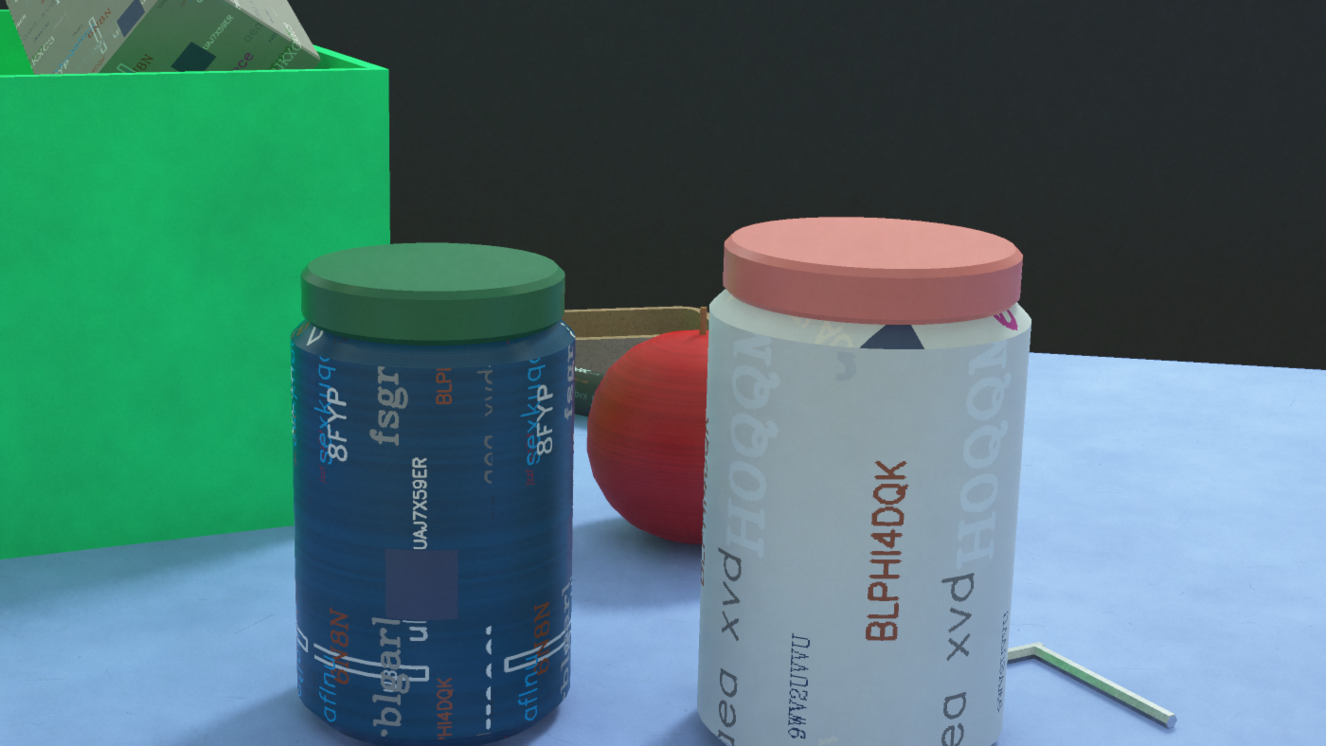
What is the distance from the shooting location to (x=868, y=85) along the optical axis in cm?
121.0

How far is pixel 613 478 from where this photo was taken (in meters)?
0.729

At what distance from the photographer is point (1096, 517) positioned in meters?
0.795

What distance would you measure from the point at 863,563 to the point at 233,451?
298 millimetres

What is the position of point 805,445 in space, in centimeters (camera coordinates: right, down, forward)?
(3.7, 1.9, 53.1)

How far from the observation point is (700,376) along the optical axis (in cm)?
71.8

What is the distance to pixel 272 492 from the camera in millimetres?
754

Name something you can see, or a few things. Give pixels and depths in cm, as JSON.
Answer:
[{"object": "hex key", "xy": [1092, 682], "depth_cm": 62.6}]

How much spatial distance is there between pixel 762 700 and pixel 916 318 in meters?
0.115

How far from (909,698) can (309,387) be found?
0.184 m

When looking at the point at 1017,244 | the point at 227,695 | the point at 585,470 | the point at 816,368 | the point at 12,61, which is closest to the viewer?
the point at 816,368

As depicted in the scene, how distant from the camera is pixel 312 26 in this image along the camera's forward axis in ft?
4.116

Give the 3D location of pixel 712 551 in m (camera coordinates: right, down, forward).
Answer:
(0.014, 0.050, 0.565)

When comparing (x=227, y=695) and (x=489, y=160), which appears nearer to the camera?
(x=227, y=695)

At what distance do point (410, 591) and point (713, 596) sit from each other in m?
0.084

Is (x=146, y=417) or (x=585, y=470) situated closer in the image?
(x=146, y=417)

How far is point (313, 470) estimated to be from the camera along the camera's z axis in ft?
1.839

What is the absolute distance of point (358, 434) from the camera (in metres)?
0.547
